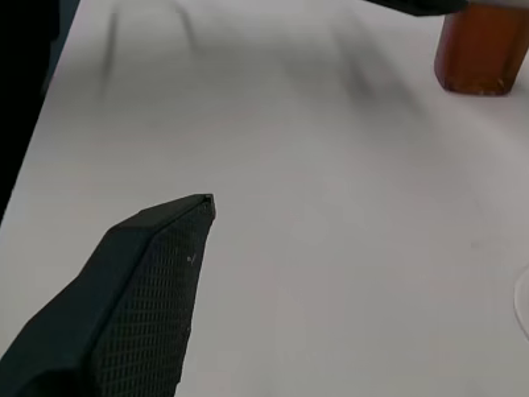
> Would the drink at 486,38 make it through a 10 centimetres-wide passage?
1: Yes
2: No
1
